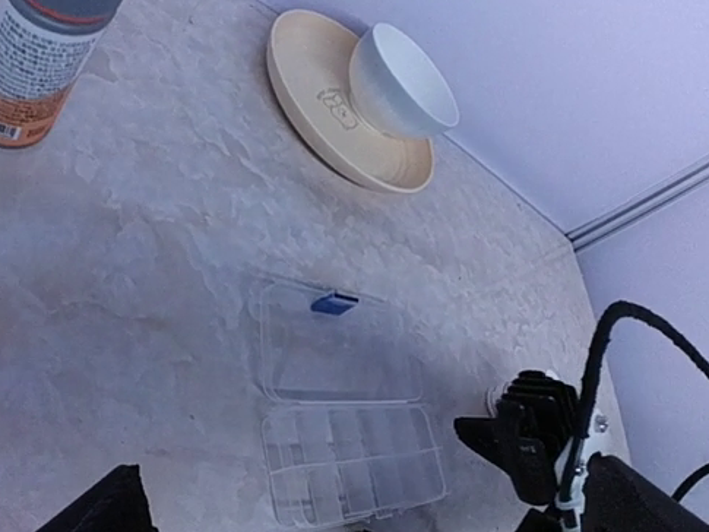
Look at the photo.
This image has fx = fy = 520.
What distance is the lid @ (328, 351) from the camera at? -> around 319 mm
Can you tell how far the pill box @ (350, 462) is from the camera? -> around 291 mm
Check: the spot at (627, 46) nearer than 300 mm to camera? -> no
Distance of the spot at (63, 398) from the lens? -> around 191 mm
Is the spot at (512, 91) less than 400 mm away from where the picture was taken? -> no
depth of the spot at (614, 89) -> around 600 mm
